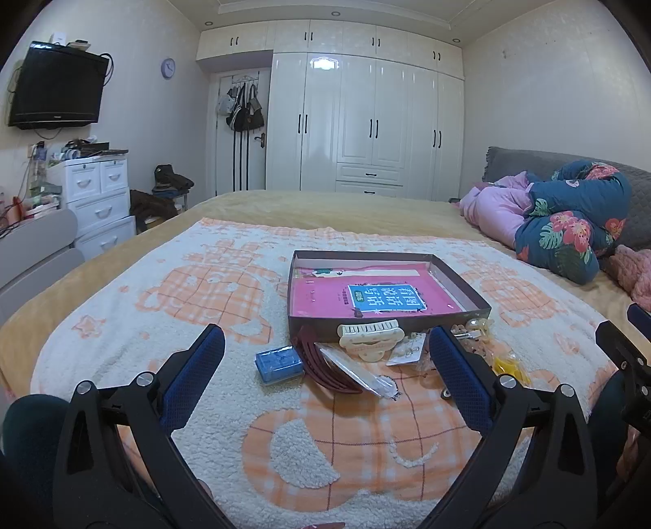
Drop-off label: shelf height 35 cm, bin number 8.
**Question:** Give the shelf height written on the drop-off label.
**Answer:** 35 cm

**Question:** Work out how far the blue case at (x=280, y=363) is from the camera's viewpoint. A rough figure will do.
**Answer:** 0.23 m

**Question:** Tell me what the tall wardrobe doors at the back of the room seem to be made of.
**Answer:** They seem to be made of wood or a wood-like board with a glossy white finish.

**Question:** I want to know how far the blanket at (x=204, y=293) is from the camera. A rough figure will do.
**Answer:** 0.38 m

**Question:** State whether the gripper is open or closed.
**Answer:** The gripper is open, with its two jaws spread wide apart.

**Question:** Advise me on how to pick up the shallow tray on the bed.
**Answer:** Grip it by the rim and keep it level.

